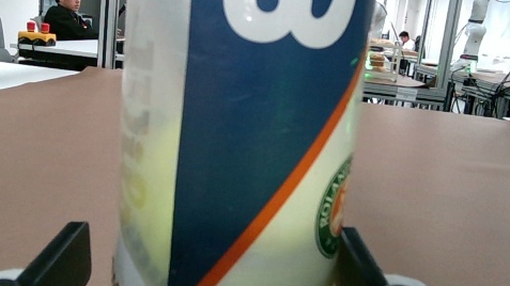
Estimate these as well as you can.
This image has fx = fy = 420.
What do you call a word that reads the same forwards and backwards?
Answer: A palindrome
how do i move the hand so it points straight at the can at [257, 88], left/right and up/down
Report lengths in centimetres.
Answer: Right by 1.5cm, then up by 6.9cm
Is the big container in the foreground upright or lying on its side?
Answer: It is standing upright.
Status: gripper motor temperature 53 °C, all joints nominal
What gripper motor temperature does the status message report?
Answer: The gripper motor temperature is 53 °C.
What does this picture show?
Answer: A close-up of a container with a dark blue, orange and pale label between dark gripper fingers above a brown surface, with people and workbenches in the background.
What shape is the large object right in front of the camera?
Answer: Roughly cylindrical
